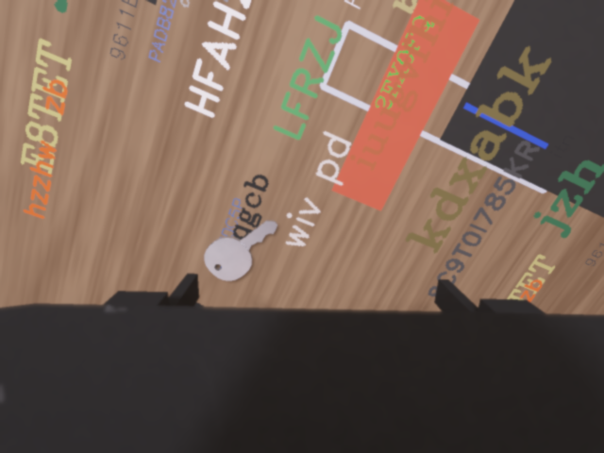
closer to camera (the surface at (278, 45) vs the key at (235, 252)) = surface at (278, 45)
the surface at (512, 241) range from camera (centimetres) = 17.3
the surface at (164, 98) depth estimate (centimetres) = 14.4
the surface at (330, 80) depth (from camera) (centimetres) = 14.4
